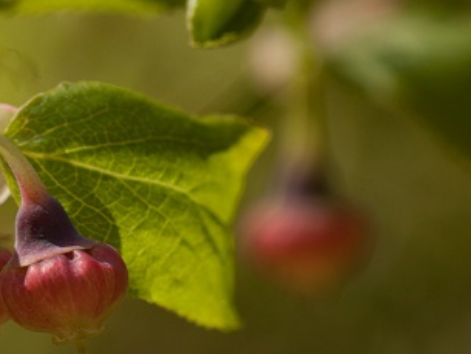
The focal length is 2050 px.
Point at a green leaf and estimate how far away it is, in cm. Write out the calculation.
Pixel: (145, 189)
Endpoints: (53, 90), (235, 325)
Size in pixels = sqrt((235 - 53)^2 + (325 - 90)^2) = 297 px
Physical size ≈ 1.4 cm
Depth = focal length * physical size / size in pixels = 2050 * 1.4 / 297 = 9.7 cm
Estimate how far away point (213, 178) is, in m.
0.100
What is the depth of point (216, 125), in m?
0.100
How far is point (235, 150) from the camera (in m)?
0.101
